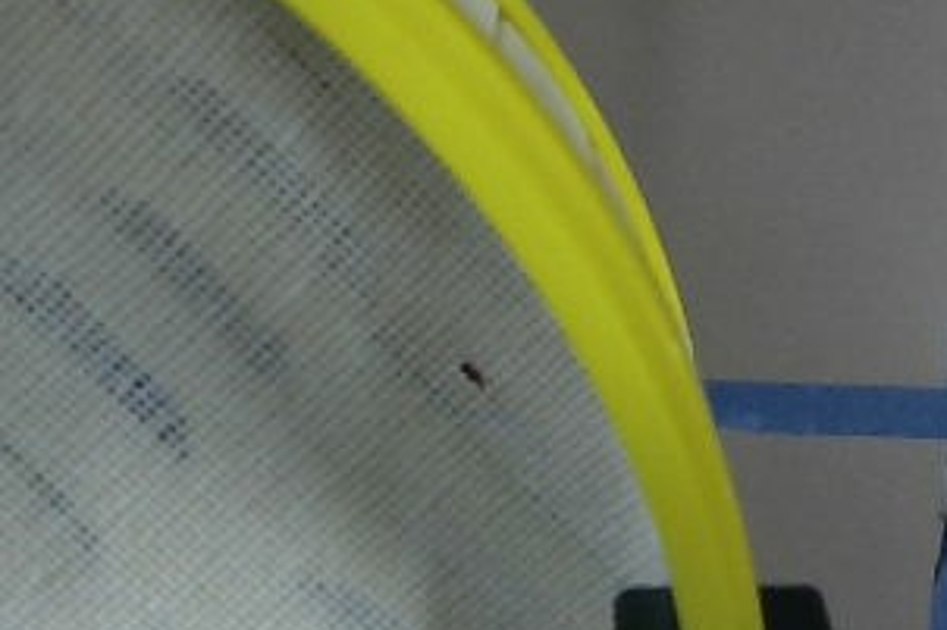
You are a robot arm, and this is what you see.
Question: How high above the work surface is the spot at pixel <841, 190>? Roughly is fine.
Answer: 0 mm

